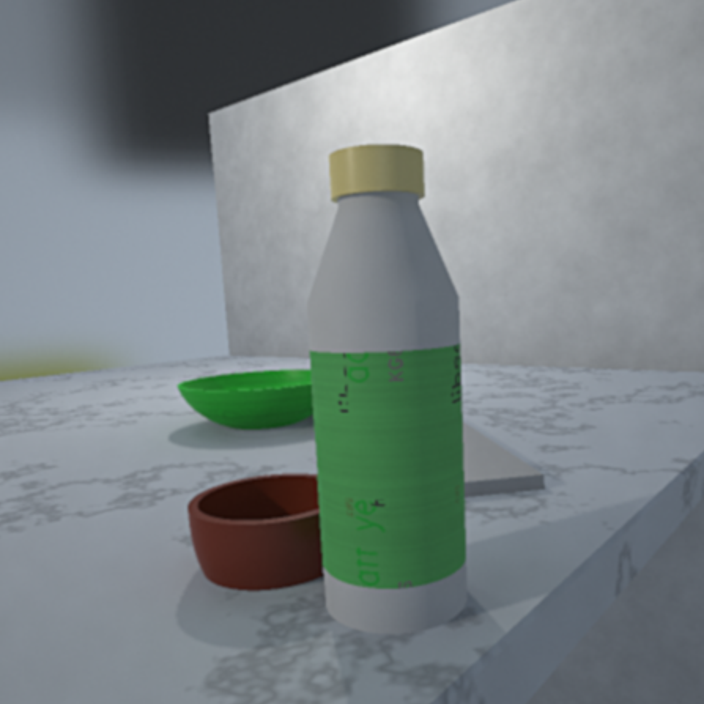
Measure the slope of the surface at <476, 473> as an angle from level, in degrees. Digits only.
1

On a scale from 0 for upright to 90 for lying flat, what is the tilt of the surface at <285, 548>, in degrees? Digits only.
4

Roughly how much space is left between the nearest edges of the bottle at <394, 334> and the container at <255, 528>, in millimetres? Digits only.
5

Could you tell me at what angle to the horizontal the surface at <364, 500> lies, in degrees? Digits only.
90

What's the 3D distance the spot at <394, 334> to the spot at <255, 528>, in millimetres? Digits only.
90

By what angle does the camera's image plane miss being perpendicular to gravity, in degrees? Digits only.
85

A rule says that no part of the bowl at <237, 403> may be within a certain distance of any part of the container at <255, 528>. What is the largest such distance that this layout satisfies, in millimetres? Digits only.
203

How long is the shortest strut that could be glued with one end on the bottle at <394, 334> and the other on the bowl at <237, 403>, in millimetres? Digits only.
260

